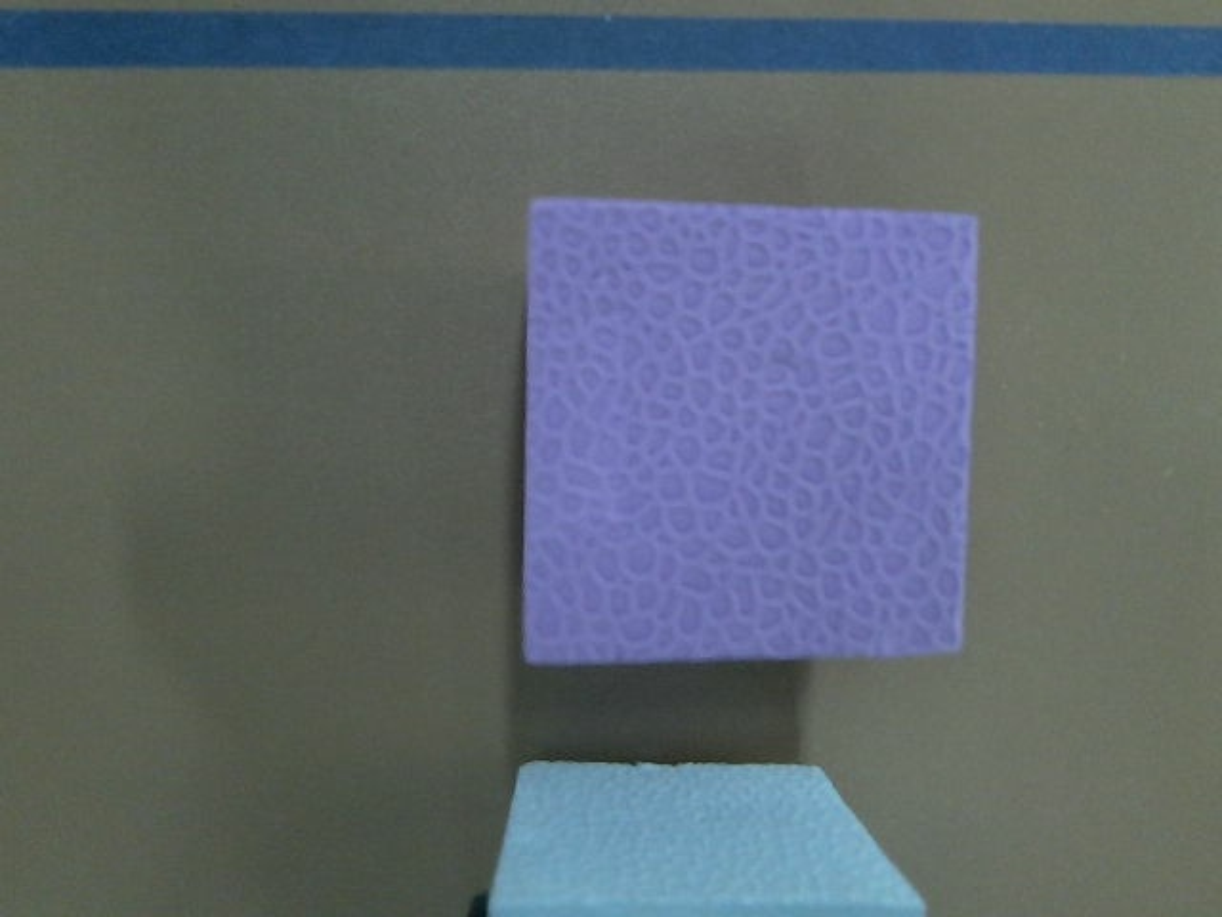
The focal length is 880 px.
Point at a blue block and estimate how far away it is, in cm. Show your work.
Pixel: (604, 839)
Edge pixels: (505, 839), (871, 839)
Span in pixels = 871 - 505 = 366 px
Actual span ≈ 5.9 cm
Distance = focal length * actual span / span in pixels = 880 * 5.9 / 366 = 14.2 cm
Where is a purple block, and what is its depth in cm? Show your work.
Pixel: (749, 373)
Edge pixels: (746, 658), (752, 208)
Span in pixels = sqrt((752 - 746)^2 + (658 - 208)^2) = 450 px
Actual span ≈ 6.0 cm
Distance = focal length * actual span / span in pixels = 880 * 6.0 / 450 = 11.7 cm
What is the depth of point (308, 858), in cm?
17.5
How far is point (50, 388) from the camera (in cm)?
16.4
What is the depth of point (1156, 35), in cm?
18.2
